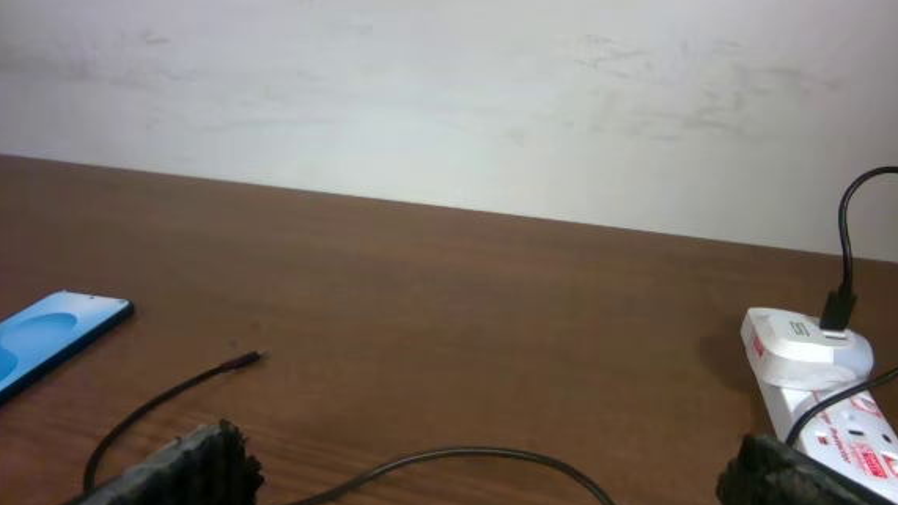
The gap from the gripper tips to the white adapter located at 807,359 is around 0.307 meters.
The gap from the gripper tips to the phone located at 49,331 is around 0.435 meters.
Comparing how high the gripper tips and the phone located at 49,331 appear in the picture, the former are lower.
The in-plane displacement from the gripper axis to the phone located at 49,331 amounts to 0.333 meters left and 0.129 meters down.
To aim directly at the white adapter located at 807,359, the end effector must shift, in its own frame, down.
